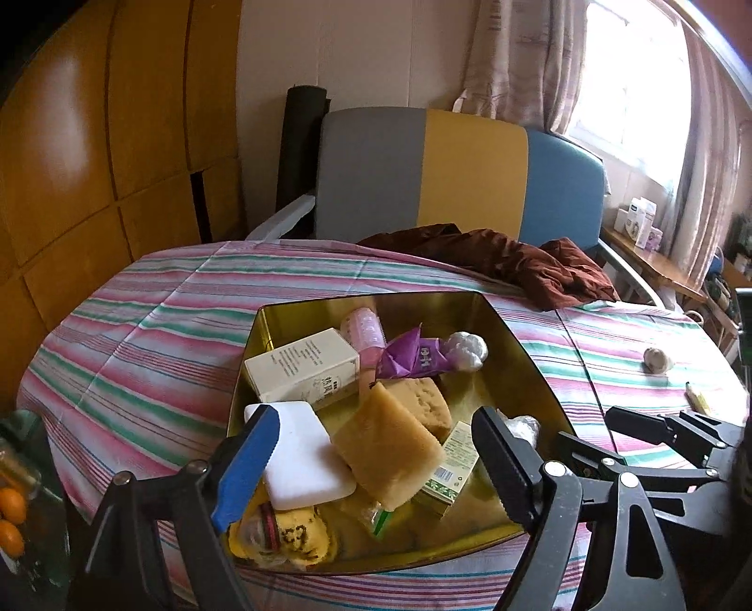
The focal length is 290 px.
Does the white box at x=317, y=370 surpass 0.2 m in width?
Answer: No
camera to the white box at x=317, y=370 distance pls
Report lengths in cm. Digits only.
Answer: 24.4
